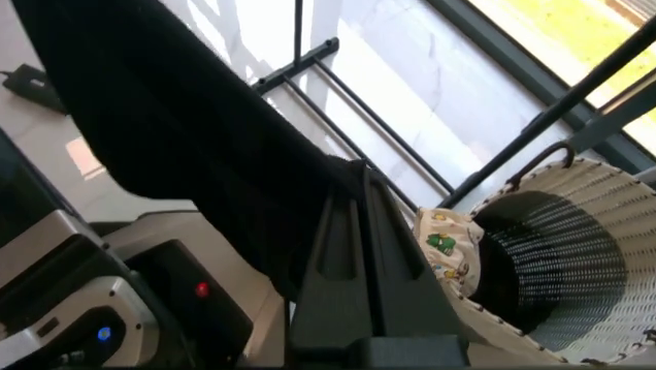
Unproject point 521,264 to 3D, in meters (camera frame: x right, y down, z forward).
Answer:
(0.510, 0.208, 0.874)

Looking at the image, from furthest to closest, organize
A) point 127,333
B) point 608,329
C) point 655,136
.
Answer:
point 655,136 → point 608,329 → point 127,333

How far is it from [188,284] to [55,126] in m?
0.731

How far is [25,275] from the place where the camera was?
44.3 cm

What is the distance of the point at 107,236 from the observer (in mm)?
683

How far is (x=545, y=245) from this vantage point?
0.815 meters

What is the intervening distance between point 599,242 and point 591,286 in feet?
0.344

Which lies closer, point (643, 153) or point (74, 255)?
point (74, 255)

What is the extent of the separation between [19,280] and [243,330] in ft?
1.175

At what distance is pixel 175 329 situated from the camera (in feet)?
1.556

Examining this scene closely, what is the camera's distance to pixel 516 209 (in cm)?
74.8

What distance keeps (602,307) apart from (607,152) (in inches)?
24.40

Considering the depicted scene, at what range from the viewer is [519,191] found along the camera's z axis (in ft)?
2.145

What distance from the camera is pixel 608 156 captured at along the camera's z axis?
3.490 ft

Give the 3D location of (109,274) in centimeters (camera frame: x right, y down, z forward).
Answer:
(-31.1, 12.7, 46.9)

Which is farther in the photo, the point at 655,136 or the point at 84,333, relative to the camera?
the point at 655,136

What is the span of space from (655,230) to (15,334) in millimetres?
1051

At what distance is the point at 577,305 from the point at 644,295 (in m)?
0.128

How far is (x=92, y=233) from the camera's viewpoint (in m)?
0.498

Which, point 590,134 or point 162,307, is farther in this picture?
point 590,134

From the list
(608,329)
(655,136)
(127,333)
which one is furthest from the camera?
(655,136)

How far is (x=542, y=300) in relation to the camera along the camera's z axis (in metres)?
0.816

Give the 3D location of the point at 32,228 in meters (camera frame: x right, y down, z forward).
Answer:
(-0.415, 0.062, 0.460)
